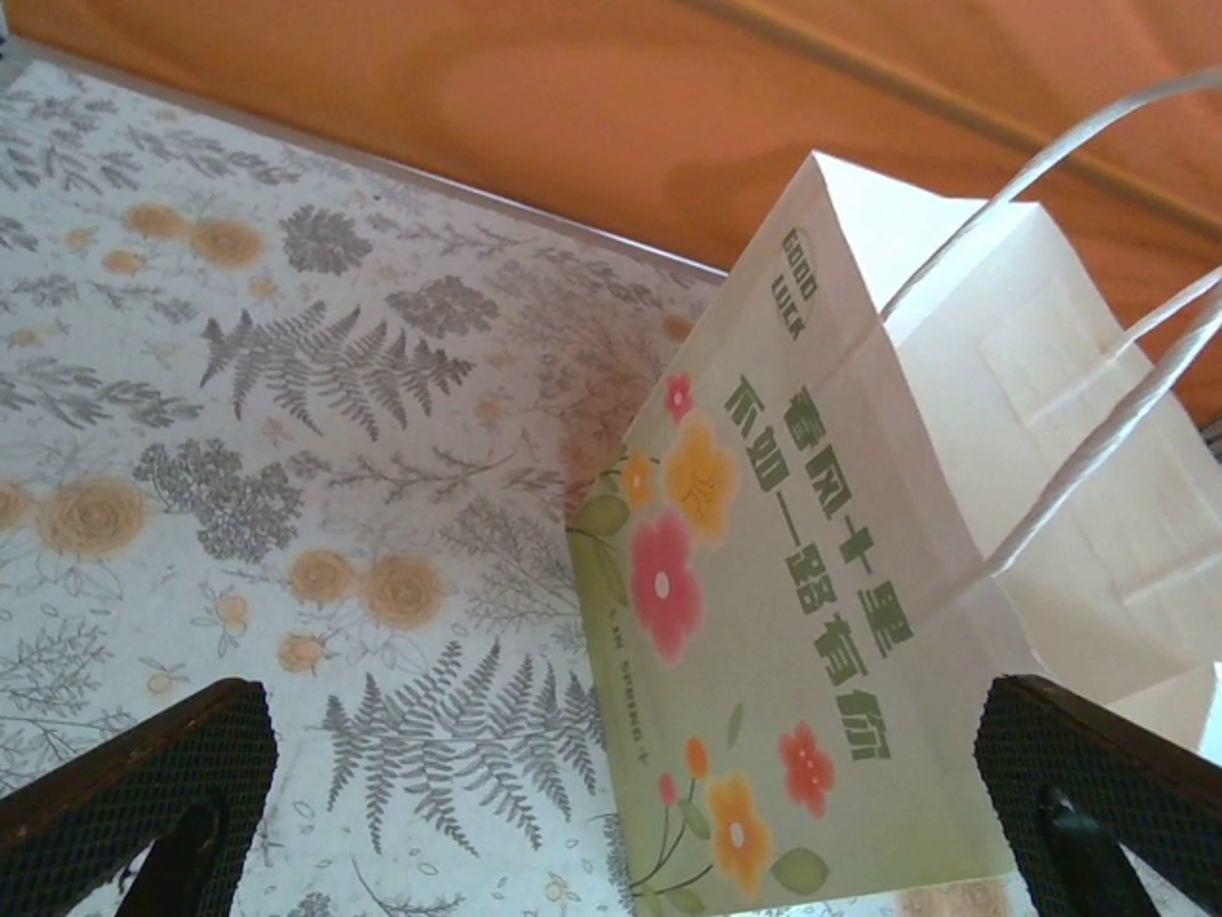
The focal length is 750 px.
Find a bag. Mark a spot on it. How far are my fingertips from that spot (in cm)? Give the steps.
Where the fingertips would meet: at (625, 713), depth ~ 9.6 cm
Bag: at (854, 516), depth ~ 21.7 cm
Forward = object depth - fingertip depth = 21.7 - 9.6 = 12.1 cm
Right of the fingertips ~ 6.9 cm
Down from the fingertips ~ -1.5 cm
Total distance = sqrt(forward**2 + right**2 + down**2) = sqrt(12.1**2 + 6.9**2 + (-1.5)**2) = 14.0 cm
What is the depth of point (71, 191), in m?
0.436
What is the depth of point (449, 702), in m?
0.365
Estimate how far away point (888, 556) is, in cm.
20.3
